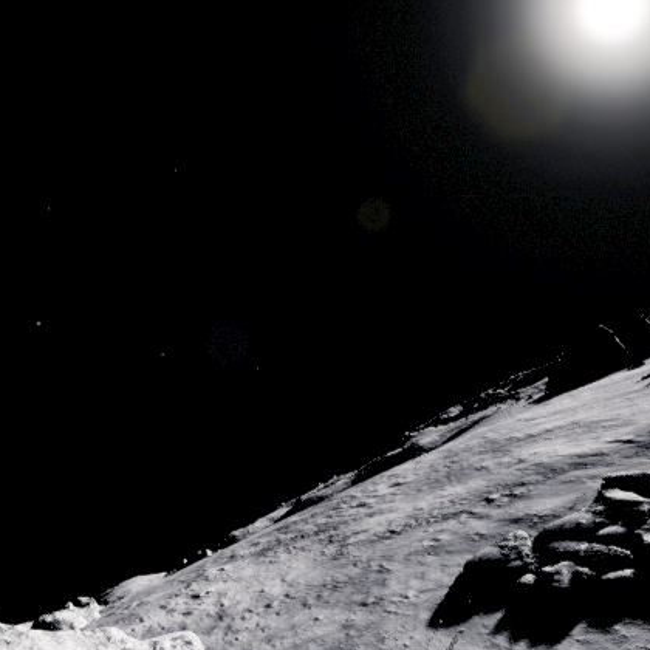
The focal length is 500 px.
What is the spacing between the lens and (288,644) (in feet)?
39.8

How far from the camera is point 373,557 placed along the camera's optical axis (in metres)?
16.5

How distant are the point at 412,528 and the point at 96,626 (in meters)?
14.1

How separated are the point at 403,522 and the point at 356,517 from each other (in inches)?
214

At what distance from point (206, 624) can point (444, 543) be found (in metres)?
7.87

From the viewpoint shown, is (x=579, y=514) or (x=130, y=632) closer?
(x=579, y=514)

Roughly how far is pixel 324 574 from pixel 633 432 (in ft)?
42.4

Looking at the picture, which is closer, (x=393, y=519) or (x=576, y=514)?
(x=576, y=514)

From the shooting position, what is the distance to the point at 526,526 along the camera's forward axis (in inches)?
560

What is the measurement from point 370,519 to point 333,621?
36.6ft

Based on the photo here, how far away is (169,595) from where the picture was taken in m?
22.4

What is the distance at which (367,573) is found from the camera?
15202 mm

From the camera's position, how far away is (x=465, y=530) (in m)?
15.7

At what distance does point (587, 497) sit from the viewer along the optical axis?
14.6m

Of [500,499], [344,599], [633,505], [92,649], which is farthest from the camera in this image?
[500,499]

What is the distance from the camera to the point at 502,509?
16542mm

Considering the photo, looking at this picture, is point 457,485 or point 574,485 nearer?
point 574,485

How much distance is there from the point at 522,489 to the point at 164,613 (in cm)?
1371

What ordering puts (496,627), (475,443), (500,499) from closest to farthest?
(496,627) < (500,499) < (475,443)

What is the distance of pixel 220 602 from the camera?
60.4ft

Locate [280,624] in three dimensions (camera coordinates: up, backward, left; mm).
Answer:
(-7740, -13912, 1191)

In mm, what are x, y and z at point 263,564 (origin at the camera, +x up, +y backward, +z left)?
(-10006, -22253, 2650)

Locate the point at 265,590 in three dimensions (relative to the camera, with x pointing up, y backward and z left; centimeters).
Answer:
(-900, -1811, 209)
